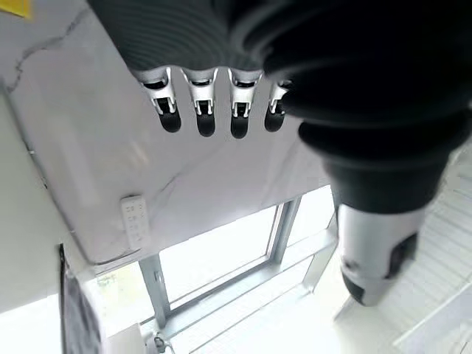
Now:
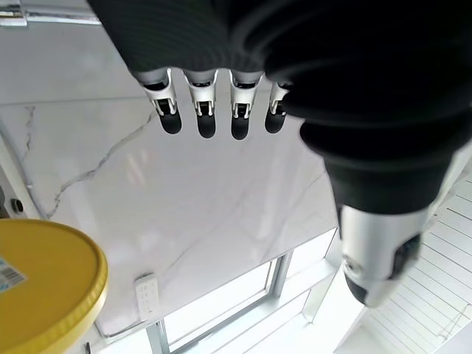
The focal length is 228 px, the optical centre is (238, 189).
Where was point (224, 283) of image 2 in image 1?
[221, 224]
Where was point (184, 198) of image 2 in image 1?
hidden
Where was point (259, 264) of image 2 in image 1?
[259, 208]
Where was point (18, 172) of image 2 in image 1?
out of view
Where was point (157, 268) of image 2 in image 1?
[146, 191]
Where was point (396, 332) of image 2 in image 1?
[399, 298]
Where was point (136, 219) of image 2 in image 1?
[118, 118]
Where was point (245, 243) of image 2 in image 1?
[243, 177]
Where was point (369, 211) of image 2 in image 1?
on the gripper
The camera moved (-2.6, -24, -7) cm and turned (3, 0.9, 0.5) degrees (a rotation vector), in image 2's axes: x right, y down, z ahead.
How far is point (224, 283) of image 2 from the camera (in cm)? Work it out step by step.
In image 1: (221, 224)
Lens distortion: small
Without the rotation = (221, 224) rotated by (-3, -0.9, -0.5) degrees = (218, 237)
Disparity in y = 237 - 283 = -46 px
Pixels from centre = 237 - 189 = 48 px
Depth = (focal length · move down - pixels from centre · move ahead) / disparity = (228 · (-24) - 48 · (-7)) / (-46) = (-5472 - (-336)) / (-46) = -5136 / (-46) = 111.7 cm
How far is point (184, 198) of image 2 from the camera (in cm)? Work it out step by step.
In image 1: hidden, so can't triangulate
Depth ≈ 72.7 cm
